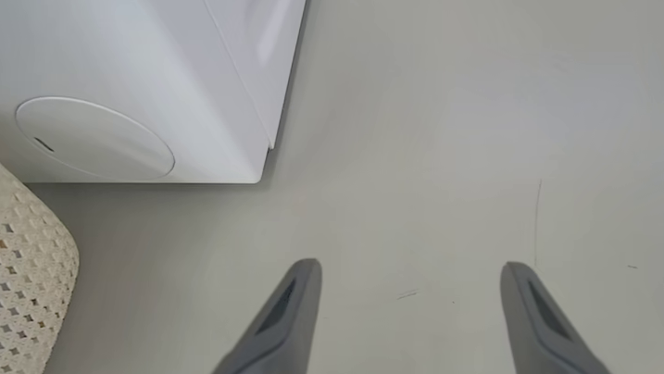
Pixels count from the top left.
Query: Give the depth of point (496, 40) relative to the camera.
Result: Its depth is about 45.2 cm.
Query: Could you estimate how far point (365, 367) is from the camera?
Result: 31.5 cm or so.
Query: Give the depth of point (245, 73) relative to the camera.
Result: Looks like 35.6 cm.
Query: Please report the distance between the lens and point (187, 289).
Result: Somewhere near 37.7 cm.
